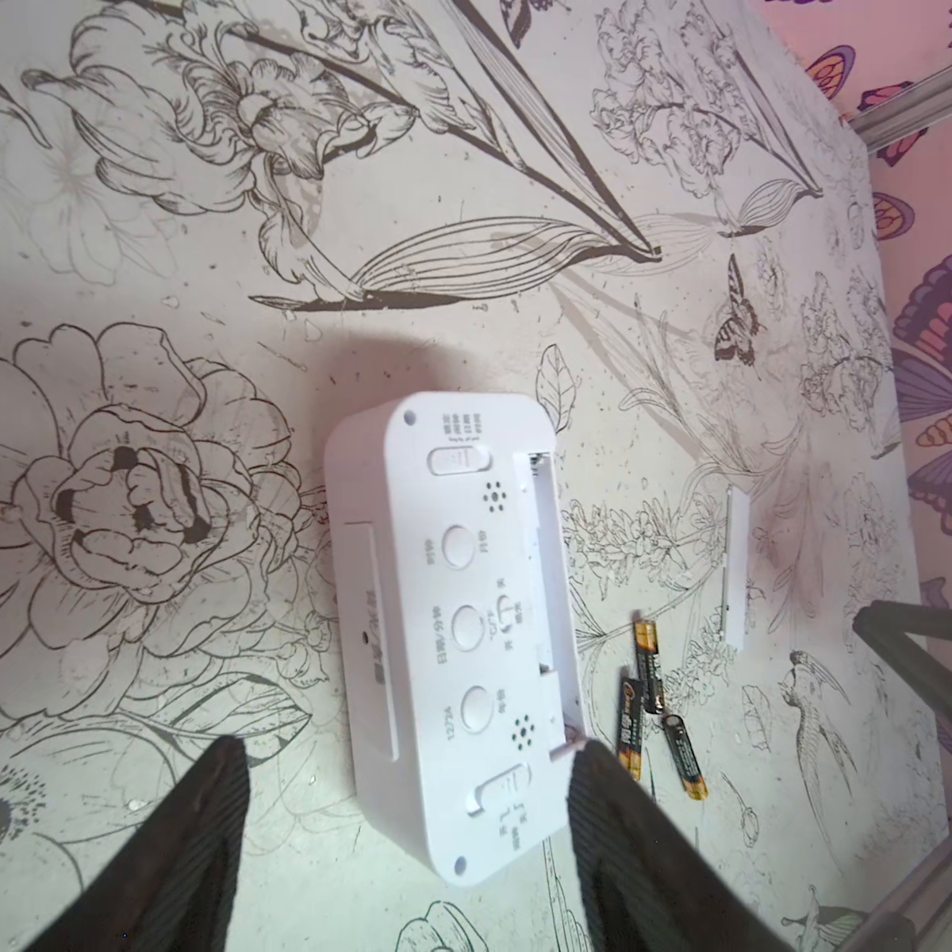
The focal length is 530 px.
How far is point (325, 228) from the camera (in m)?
0.204
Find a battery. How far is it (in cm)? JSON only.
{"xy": [673, 725], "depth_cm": 28.3}
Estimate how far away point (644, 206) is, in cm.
33.7
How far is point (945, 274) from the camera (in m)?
0.597
